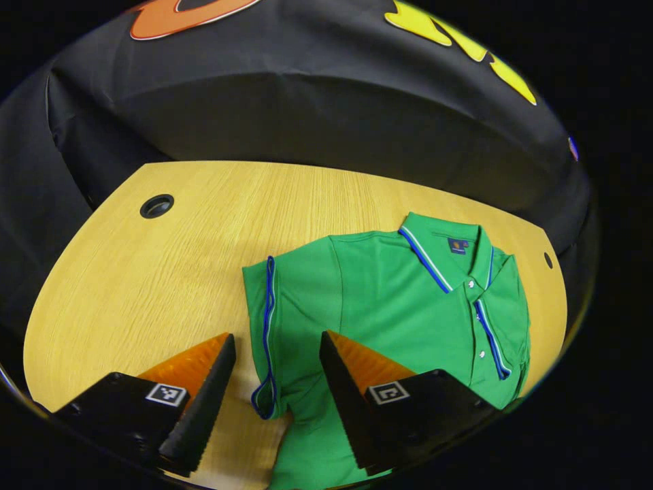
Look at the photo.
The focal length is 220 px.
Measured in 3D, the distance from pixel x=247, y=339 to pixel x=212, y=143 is 31 cm.
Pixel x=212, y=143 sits 27 cm from the camera.
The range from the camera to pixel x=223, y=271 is 18 cm.
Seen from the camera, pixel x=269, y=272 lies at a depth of 18 cm.
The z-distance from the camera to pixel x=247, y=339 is 14 cm.
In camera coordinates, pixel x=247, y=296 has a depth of 17 cm.
